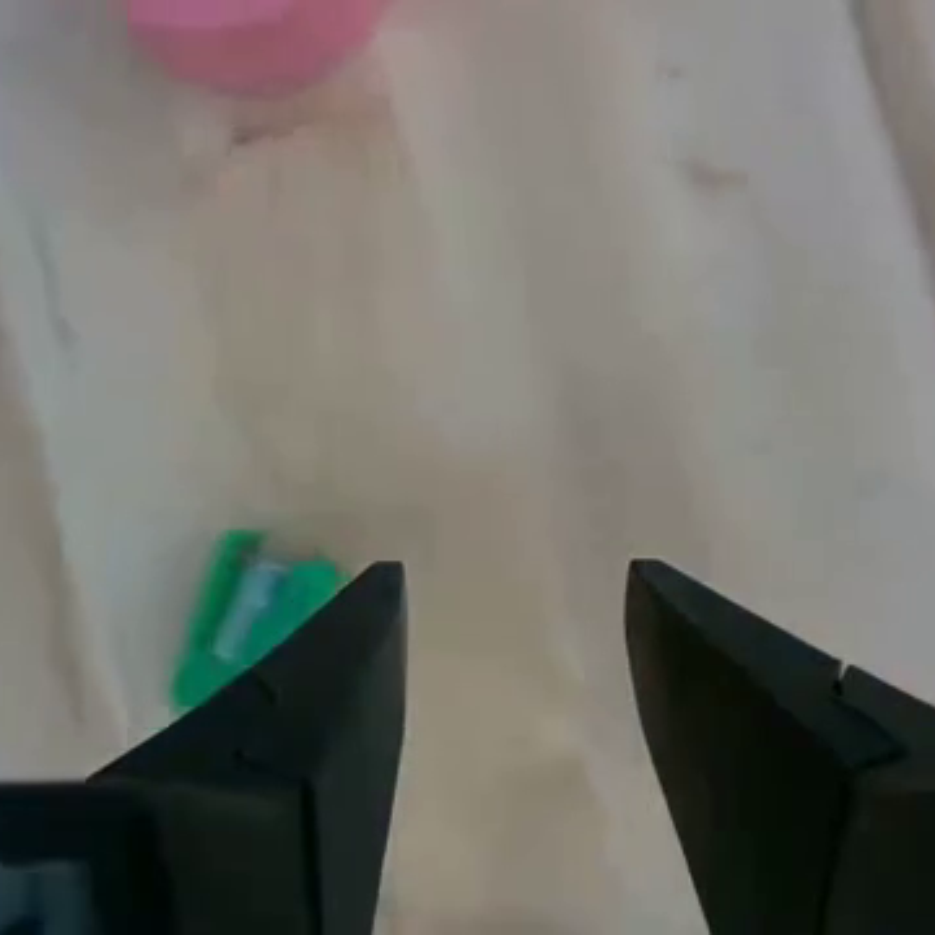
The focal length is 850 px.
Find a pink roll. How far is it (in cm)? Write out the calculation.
Position in the image: (255, 48)
Endpoints: (149, 46), (359, 46)
Size in pixels = 359 − 149 = 210 px
Physical size ≈ 4.0 cm
Depth = focal length × physical size ÷ size in pixels = 850 × 4.0 ÷ 210 = 16.2 cm
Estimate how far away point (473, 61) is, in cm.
16.6
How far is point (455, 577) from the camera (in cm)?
16.7
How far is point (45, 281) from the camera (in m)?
0.176
